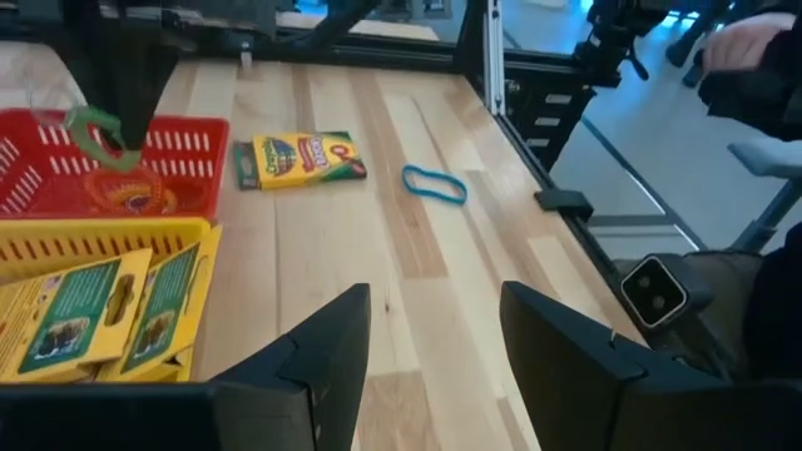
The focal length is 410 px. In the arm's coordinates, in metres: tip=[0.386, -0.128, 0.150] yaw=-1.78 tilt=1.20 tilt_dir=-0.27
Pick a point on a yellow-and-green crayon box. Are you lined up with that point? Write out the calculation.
Yellow-and-green crayon box: pixel (68, 308)
Where the gripper would land if it went straight down: below the image
Gap right in the image: about -0.172 m
Gap up in the image: about 0.062 m
Image right, in the arm's axes = (cos(yaw), sin(yaw)) = (cos(-1.78), sin(-1.78)) = (-0.208, -0.978)
Image up, in the arm's axes = (-sin(yaw), cos(yaw)) = (0.978, -0.208)
Move = gap right * image right + gap up * image up = -0.172 * (-0.208, -0.978) + 0.062 * (0.978, -0.208) = (0.096, 0.155) m
Target = tip + move = (0.386, -0.128) + (0.096, 0.155) = (0.482, 0.027) m
Length of the move = sqrt(0.096^2 + 0.155^2) = 0.182 m
Lined up (within 0.02 m)? 0.182 >= 0.02, so no
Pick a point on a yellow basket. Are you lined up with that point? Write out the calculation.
Yellow basket: pixel (45, 246)
Where the gripper would land if it went straight down: below the image
Gap right in the image: about -0.204 m
Gap up in the image: about 0.100 m
Image right, in the arm's axes = (cos(yaw), sin(yaw)) = (cos(-1.78), sin(-1.78)) = (-0.208, -0.978)
Image up, in the arm's axes = (-sin(yaw), cos(yaw)) = (0.978, -0.208)
Move = gap right * image right + gap up * image up = -0.204 * (-0.208, -0.978) + 0.100 * (0.978, -0.208) = (0.140, 0.179) m
Target = tip + move = (0.386, -0.128) + (0.140, 0.179) = (0.526, 0.051) m
Length of the move = sqrt(0.140^2 + 0.179^2) = 0.227 m
Lined up (within 0.02 m)? 0.227 >= 0.02, so no
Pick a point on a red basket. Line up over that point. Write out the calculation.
Red basket: pixel (45, 167)
Where the gripper would land if it went straight down: below the image
Gap right in the image: about -0.272 m
Gap up in the image: about 0.196 m
Image right, in the arm's axes = (cos(yaw), sin(yaw)) = (cos(-1.78), sin(-1.78)) = (-0.208, -0.978)
Image up, in the arm's axes = (-sin(yaw), cos(yaw)) = (0.978, -0.208)
Move = gap right * image right + gap up * image up = -0.272 * (-0.208, -0.978) + 0.196 * (0.978, -0.208) = (0.248, 0.225) m
Target = tip + move = (0.386, -0.128) + (0.248, 0.225) = (0.634, 0.097) m
Length of the move = sqrt(0.248^2 + 0.225^2) = 0.335 m
Already lined up (within 0.02 m)? 0.335 >= 0.02, so no
